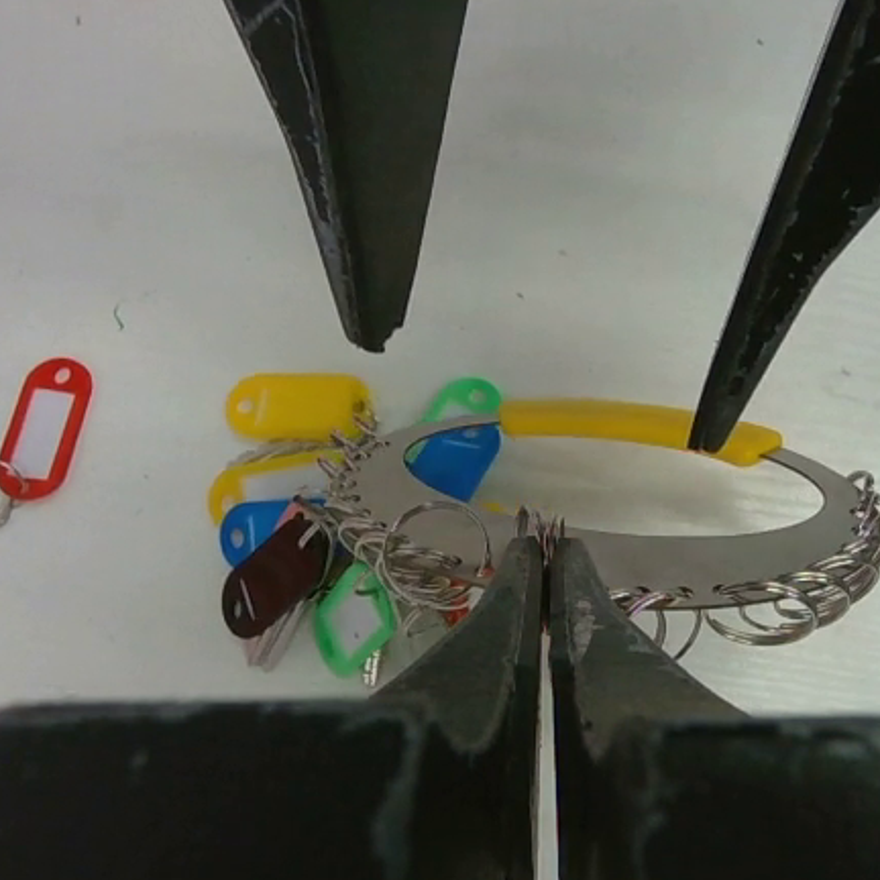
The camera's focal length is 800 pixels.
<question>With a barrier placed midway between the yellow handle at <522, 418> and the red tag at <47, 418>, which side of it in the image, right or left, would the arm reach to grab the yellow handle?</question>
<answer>right</answer>
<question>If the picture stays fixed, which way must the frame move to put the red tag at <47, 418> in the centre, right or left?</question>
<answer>left</answer>
